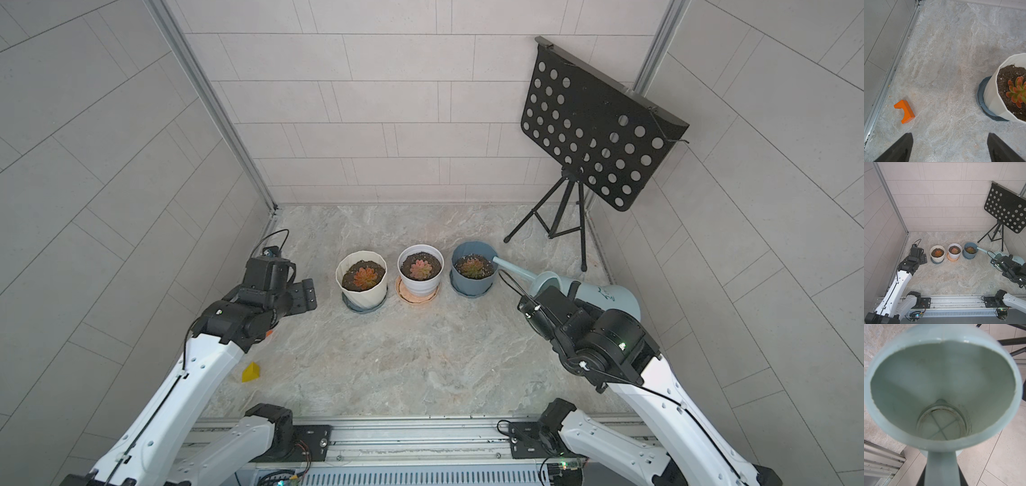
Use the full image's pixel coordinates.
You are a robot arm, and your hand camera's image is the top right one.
The cream pot located at [992, 98] or the orange block located at [904, 110] — which is the hand nearer to? The cream pot
